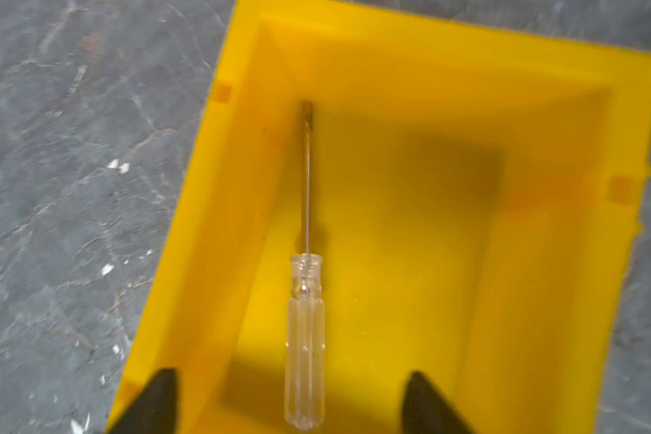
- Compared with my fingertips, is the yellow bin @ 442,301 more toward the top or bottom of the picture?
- Top
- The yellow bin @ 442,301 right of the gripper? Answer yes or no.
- Yes
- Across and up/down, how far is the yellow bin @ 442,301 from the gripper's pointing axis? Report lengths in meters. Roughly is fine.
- Right 0.06 meters, then down 0.03 meters
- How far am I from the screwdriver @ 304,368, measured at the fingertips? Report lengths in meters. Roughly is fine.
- 0.08 meters
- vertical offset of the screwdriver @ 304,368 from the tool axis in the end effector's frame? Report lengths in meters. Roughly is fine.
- Down 0.06 meters
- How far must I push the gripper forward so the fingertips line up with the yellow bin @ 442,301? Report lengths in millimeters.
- 63 millimeters
